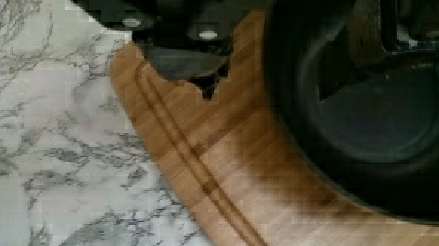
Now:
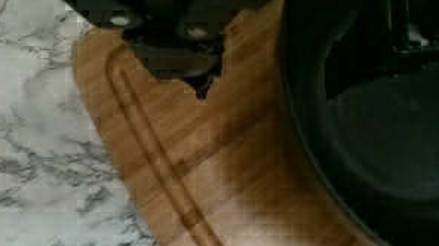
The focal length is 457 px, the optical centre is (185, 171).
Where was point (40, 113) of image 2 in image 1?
[87, 113]
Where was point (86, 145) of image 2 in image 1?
[124, 136]
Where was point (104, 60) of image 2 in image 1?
[133, 70]
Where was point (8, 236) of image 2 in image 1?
[72, 208]
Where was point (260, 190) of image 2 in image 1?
[260, 161]
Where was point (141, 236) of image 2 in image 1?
[172, 202]
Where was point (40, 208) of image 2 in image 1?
[94, 185]
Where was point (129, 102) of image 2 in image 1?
[155, 102]
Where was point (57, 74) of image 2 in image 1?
[97, 83]
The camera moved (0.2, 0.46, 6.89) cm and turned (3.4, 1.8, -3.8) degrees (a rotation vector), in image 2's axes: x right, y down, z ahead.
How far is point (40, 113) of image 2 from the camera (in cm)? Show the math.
Match in image 1: (87, 113)
Lens distortion: small
With the camera's turn undone = (87, 113) rotated by (-3.4, -1.8, 3.8) degrees = (76, 133)
Shift in x = 76 − 40 = 36 px
Pixels from centre = 76 − 185 = -109 px
Depth = (focal length × move right − pixels from centre × move ahead) ÷ shift = (457 × 0.2 − (-109) × 6.89) ÷ 36 = (91.4 − (-751.01)) ÷ 36 = 842.41 ÷ 36 = 23.4 cm
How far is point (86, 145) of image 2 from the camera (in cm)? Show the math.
Match in image 1: (124, 136)
Lens distortion: small
With the camera's turn undone = (124, 136) rotated by (-3.4, -1.8, 3.8) degrees = (111, 159)
Shift in x = 111 − 86 = 25 px
Pixels from centre = 111 − 185 = -74 px
Depth = (focal length × move right − pixels from centre × move ahead) ÷ shift = (457 × 0.2 − (-74) × 6.89) ÷ 25 = (91.4 − (-509.86)) ÷ 25 = 601.26 ÷ 25 = 24.1 cm
